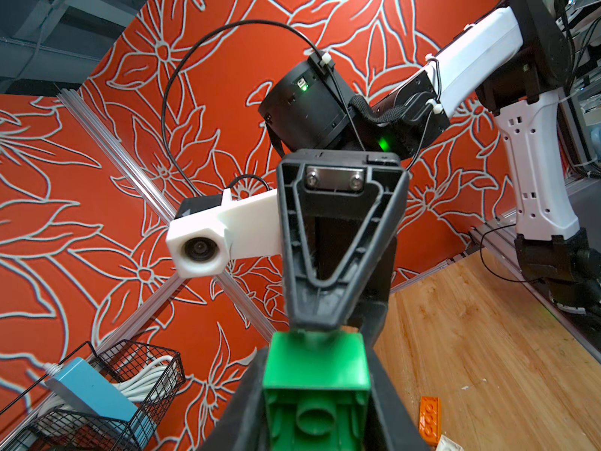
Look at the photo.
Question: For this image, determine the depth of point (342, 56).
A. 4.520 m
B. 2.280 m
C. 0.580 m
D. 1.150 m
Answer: C

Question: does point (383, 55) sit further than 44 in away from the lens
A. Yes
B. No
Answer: B

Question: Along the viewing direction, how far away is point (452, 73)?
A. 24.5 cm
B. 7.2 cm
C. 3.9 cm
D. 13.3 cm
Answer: A

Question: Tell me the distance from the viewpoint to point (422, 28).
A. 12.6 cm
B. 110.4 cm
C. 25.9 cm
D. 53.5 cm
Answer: D

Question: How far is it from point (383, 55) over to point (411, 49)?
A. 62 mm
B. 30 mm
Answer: A

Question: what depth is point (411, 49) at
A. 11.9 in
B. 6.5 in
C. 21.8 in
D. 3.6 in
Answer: C

